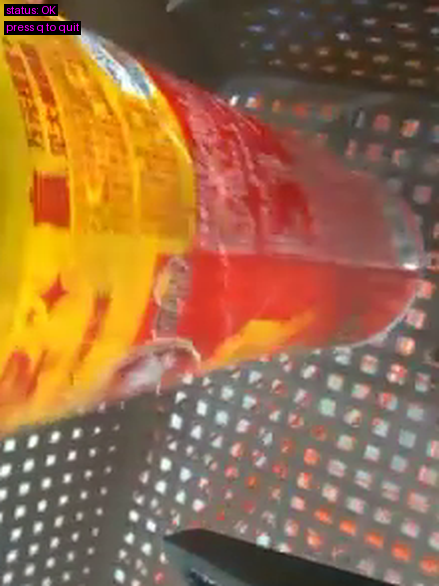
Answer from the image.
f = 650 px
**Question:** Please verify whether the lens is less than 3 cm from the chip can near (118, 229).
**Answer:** no

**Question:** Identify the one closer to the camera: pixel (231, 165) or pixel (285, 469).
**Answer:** Pixel (231, 165) is in front.

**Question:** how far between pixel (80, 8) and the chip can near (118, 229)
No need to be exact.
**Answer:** 17 cm or so.

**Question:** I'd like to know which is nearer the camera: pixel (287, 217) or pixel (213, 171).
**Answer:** That would be pixel (213, 171).

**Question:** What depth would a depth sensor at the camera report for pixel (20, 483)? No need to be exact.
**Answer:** Pixel (20, 483) sits about 26 cm away.

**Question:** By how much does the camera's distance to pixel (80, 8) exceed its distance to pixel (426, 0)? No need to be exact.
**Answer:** Estimated 4 cm.

